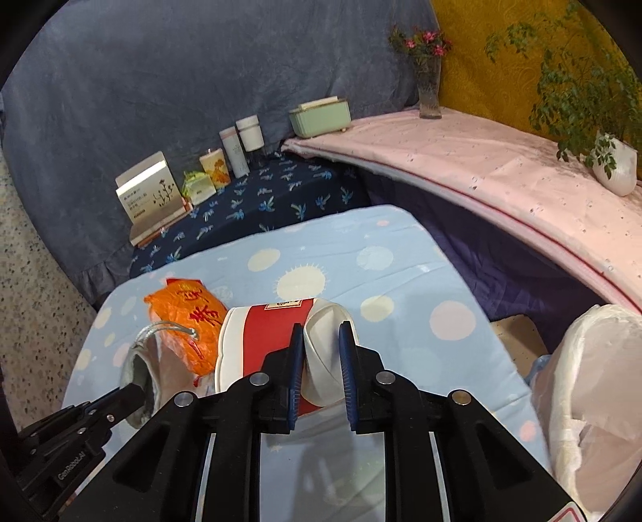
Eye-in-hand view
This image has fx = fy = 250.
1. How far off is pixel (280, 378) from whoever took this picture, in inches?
3.2in
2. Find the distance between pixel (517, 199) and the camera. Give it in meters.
0.270m
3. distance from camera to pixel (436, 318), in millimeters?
225mm
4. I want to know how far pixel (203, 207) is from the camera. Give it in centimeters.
69.2cm
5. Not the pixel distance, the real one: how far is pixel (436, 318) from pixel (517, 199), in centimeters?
23.3cm
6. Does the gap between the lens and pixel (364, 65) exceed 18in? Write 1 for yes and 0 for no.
1
